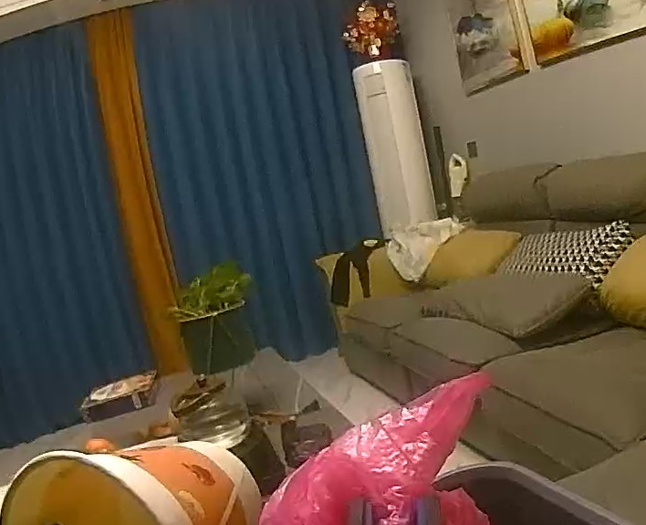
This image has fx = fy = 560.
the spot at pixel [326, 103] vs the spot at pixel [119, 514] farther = The spot at pixel [326, 103]
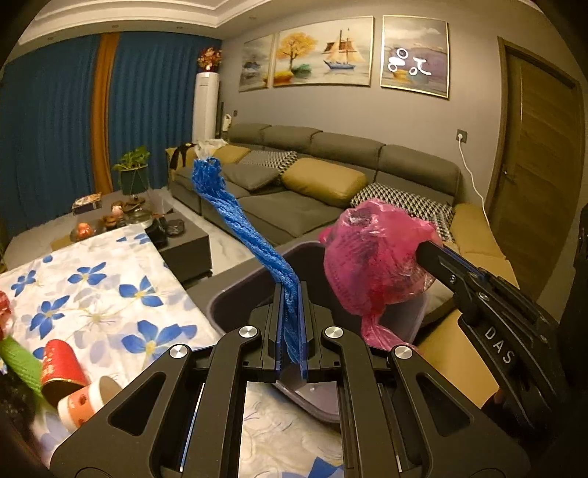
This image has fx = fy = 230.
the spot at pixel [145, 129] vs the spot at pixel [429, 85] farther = The spot at pixel [145, 129]
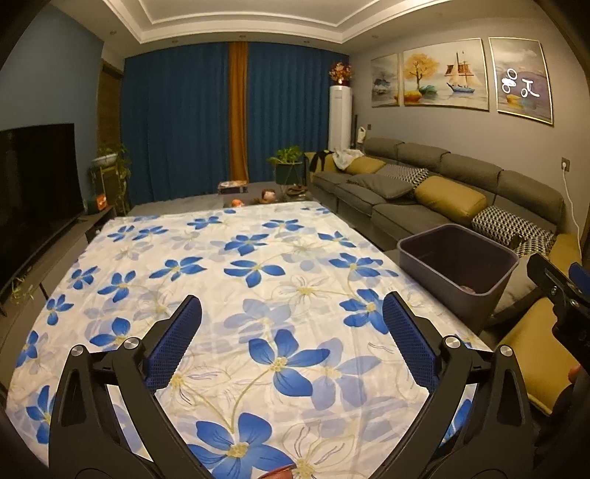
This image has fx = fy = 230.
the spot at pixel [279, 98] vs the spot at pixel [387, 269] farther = The spot at pixel [279, 98]
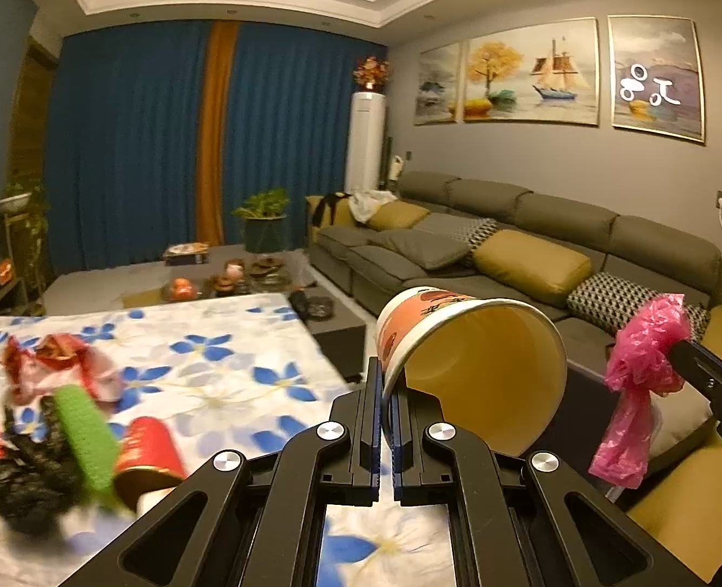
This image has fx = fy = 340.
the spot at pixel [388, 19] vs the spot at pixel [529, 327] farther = The spot at pixel [388, 19]
